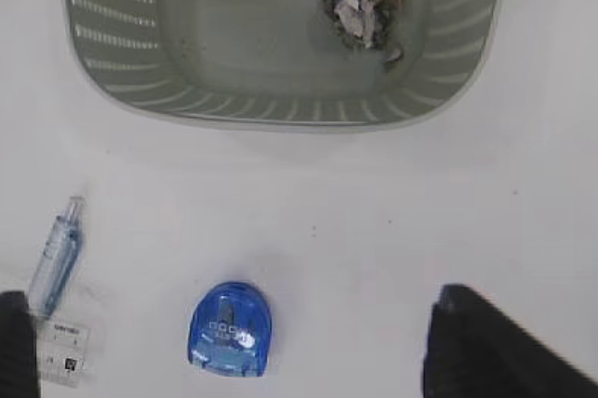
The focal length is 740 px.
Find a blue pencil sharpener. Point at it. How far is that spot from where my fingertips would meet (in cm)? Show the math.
Where the fingertips would meet: at (226, 309), depth ~ 12.1 cm
Blue pencil sharpener: at (228, 342), depth ~ 33.3 cm
Ahead = object depth - fingertip depth = 33.3 - 12.1 = 21.2 cm
Right of the fingertips ~ -0.1 cm
Down from the fingertips ~ 5.9 cm
Distance = sqrt(ahead**2 + right**2 + down**2) = sqrt(21.2**2 + (-0.1)**2 + 5.9**2) = 22.0 cm
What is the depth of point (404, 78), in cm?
33.1
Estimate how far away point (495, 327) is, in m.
0.100
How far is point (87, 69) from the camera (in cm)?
26.6
